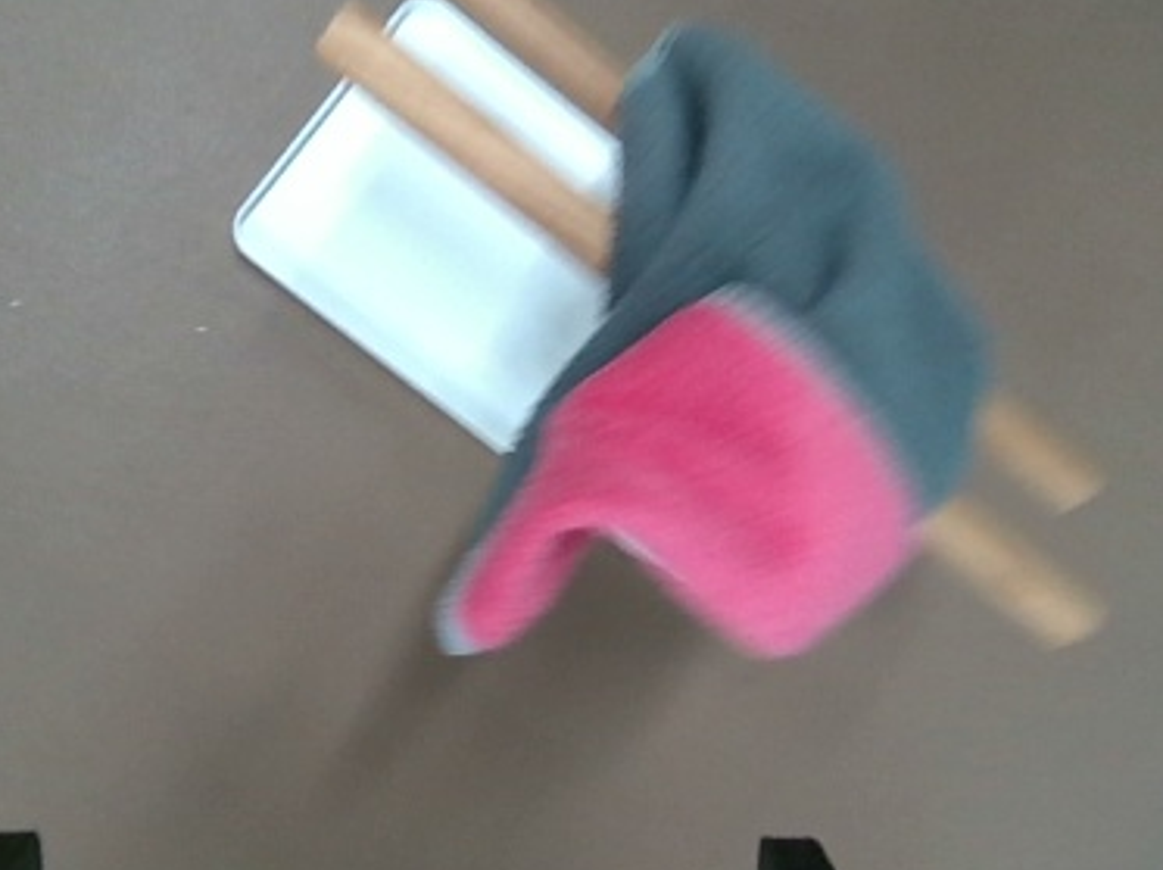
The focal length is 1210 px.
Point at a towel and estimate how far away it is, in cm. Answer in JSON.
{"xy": [802, 238], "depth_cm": 27.4}
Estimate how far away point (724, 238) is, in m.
0.263
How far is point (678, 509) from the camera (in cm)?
22.6
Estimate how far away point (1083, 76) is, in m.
0.452
